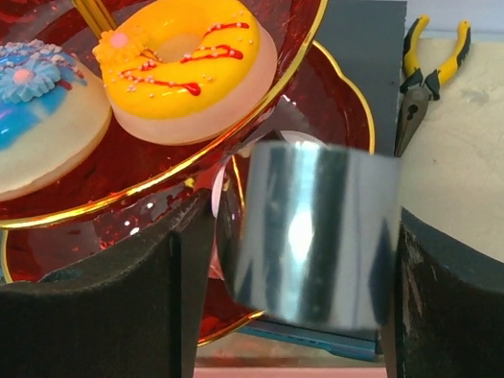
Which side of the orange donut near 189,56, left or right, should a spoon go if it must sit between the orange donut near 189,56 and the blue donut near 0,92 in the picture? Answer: left
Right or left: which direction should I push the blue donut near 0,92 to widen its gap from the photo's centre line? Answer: left
